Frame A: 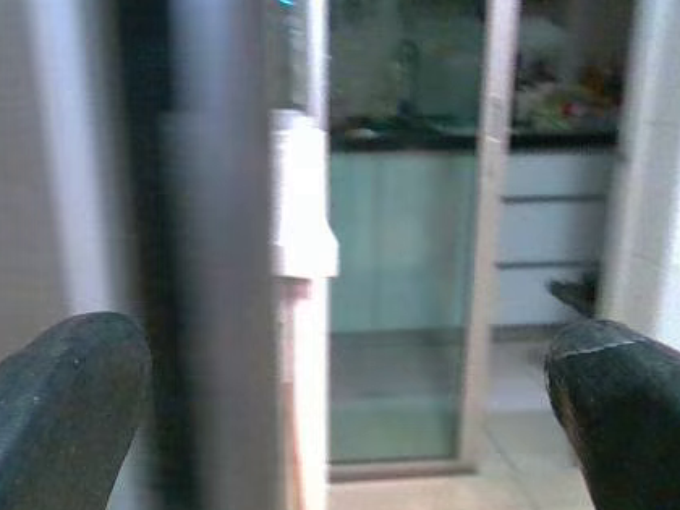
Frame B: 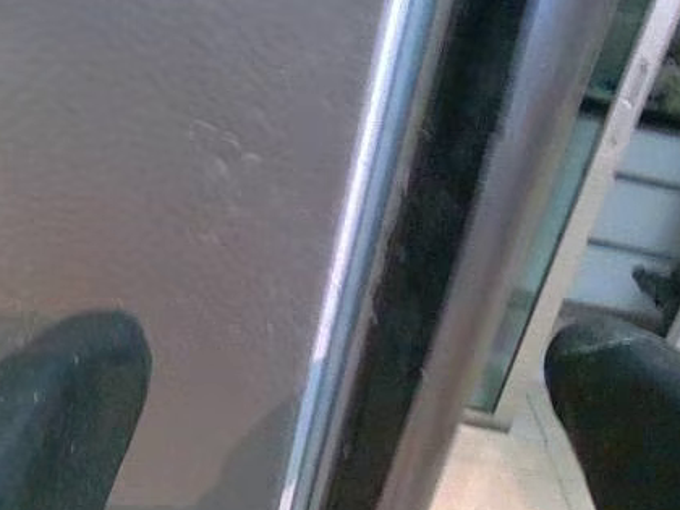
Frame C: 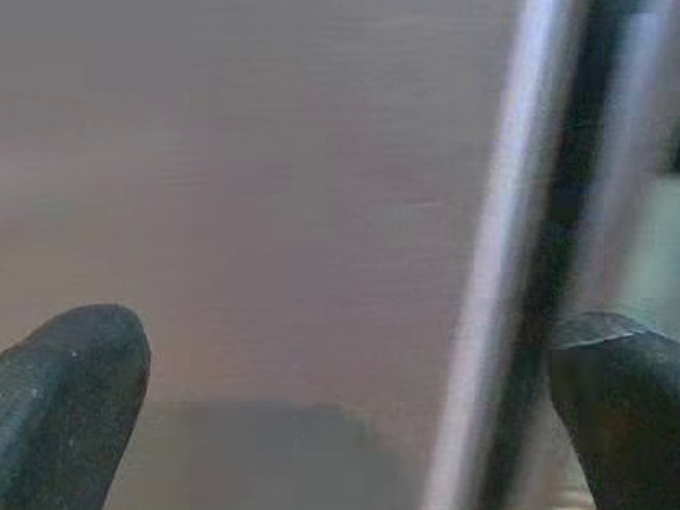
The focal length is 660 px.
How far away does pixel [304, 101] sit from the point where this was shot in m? 0.165 metres
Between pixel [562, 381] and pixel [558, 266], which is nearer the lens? Pixel [562, 381]
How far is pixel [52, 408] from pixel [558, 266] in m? 0.139 metres
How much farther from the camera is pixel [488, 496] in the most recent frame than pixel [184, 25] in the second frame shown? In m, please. 0.101 metres
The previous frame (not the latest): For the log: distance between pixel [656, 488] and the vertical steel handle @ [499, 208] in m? 0.056 metres
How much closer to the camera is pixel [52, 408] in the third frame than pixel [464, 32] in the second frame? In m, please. 0.041 metres
